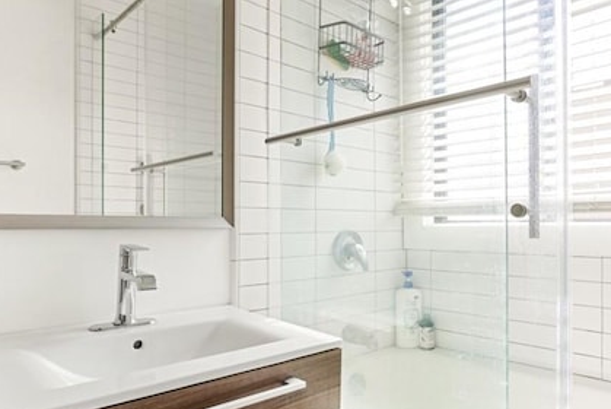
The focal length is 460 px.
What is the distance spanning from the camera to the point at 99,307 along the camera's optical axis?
1.15 metres

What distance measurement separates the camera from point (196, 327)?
118 centimetres

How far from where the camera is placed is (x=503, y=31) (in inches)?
46.5

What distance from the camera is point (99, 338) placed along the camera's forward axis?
105cm

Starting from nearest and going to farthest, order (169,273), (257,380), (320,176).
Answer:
(257,380) < (169,273) < (320,176)

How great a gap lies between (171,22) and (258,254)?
72 centimetres

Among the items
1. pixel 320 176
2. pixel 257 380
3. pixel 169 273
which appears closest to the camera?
pixel 257 380

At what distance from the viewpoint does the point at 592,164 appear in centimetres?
156

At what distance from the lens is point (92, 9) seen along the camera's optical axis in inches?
46.3

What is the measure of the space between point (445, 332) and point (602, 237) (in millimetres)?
781

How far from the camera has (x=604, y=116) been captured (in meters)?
1.54

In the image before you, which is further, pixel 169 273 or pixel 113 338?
pixel 169 273

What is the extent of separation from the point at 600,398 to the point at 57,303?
66.1 inches

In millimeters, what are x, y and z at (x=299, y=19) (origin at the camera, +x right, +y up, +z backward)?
(-14, 617, -1568)

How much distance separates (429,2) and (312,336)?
3.90 ft

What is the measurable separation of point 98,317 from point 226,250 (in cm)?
39

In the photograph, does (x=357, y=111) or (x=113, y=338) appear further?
(x=357, y=111)

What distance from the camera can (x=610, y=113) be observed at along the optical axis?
59.6 inches

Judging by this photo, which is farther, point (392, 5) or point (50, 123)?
point (392, 5)

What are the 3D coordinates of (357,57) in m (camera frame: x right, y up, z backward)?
(0.19, 0.50, -1.59)

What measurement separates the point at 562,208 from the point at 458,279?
337mm

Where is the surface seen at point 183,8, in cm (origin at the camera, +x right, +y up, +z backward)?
(-35, 56, -138)

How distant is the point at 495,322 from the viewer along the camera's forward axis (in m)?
1.05
